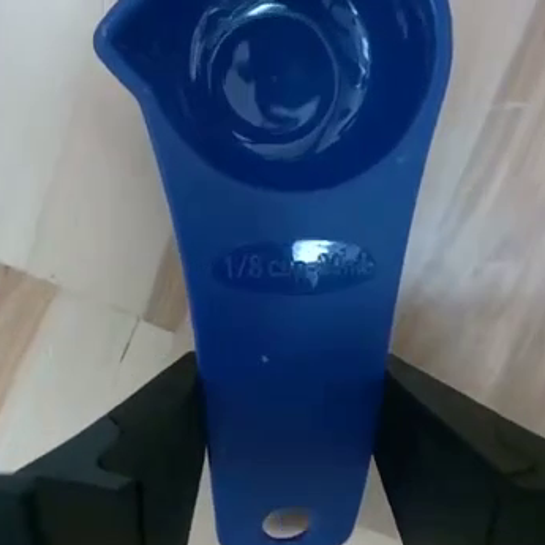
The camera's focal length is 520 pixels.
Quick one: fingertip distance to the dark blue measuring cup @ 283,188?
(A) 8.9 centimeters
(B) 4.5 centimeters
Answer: B
